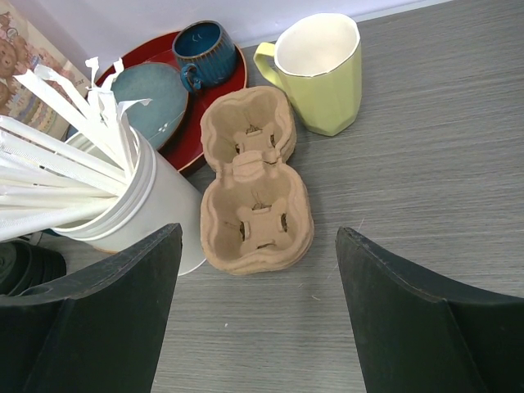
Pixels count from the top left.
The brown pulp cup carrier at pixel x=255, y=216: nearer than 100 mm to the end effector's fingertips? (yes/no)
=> no
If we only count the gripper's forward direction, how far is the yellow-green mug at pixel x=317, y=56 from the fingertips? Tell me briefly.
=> 263 mm more.
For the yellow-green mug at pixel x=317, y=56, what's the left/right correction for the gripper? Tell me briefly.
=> It's 61 mm to the right.
